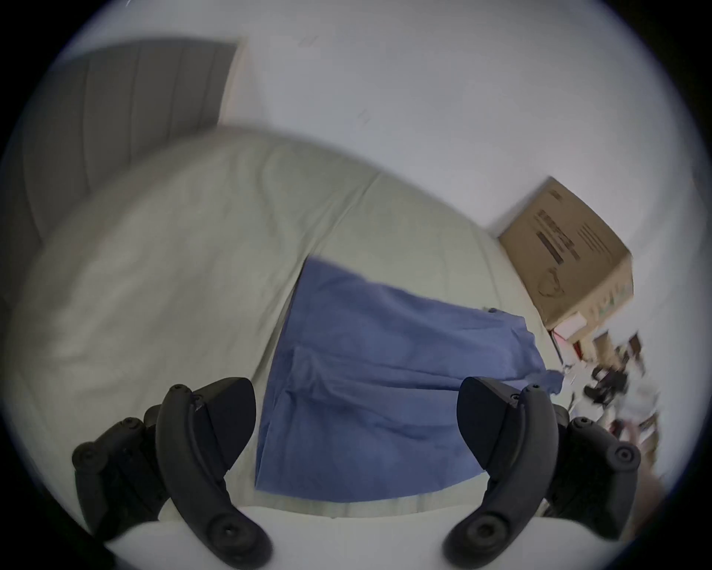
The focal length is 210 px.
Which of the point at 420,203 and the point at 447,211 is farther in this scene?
the point at 447,211

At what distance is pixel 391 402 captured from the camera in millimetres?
229

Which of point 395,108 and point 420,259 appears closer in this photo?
point 420,259

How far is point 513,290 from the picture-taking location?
64.0 cm

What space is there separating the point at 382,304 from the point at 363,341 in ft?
0.240

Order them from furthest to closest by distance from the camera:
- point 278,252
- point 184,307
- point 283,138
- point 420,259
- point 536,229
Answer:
point 536,229 > point 283,138 > point 420,259 > point 278,252 > point 184,307

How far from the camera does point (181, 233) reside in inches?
9.49

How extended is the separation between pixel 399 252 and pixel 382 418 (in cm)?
31.6

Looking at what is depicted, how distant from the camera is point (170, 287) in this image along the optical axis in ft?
0.638

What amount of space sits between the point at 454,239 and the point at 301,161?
53.3 cm

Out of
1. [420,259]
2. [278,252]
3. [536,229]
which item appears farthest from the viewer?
[536,229]

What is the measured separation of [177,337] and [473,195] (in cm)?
113.8

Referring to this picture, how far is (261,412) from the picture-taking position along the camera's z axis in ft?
0.556

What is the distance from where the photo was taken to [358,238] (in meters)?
0.400

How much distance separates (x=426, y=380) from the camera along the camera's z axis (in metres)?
0.267

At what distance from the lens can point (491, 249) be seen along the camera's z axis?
802mm

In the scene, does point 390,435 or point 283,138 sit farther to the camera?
point 283,138

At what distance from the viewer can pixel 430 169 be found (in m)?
0.794

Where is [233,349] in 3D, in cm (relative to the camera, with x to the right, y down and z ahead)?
(-13.2, 6.8, 19.5)

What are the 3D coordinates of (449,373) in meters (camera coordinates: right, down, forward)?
(0.145, 0.137, 0.290)

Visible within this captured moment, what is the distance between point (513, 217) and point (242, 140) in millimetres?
1294

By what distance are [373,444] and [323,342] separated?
5.24 inches

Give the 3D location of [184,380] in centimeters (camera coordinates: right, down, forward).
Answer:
(-17.2, 9.5, 15.1)
